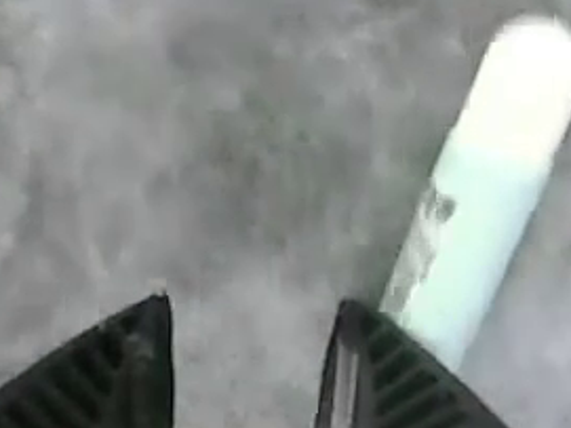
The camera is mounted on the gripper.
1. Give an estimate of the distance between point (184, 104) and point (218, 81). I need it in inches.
0.2 inches.
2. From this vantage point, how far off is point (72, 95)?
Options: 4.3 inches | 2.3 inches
4.3 inches
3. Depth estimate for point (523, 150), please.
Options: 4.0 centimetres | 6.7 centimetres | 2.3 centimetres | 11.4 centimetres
11.4 centimetres
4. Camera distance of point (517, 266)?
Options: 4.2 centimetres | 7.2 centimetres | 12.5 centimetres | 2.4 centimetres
12.5 centimetres
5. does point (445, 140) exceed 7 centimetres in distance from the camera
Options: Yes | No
Yes
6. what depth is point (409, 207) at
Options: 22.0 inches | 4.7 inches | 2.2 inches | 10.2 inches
4.7 inches
